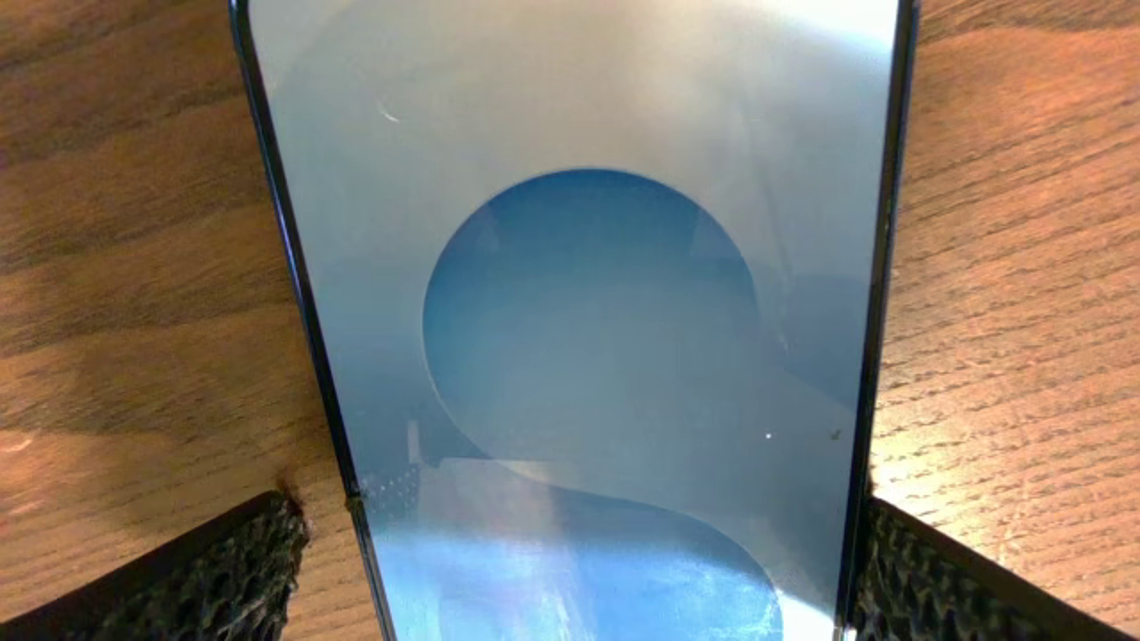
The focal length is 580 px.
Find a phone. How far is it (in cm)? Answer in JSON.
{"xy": [583, 177], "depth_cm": 7.6}
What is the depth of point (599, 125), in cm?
7.3
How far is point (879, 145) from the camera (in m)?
0.07
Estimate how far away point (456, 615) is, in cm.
10.0
